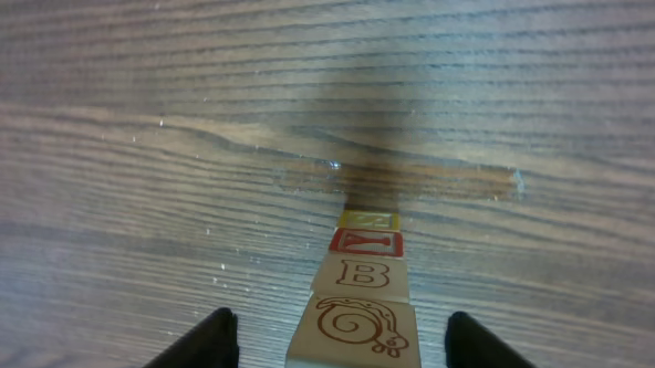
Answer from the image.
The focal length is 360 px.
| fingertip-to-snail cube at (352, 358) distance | 1.7 centimeters |
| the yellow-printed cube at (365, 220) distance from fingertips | 9.1 centimeters |
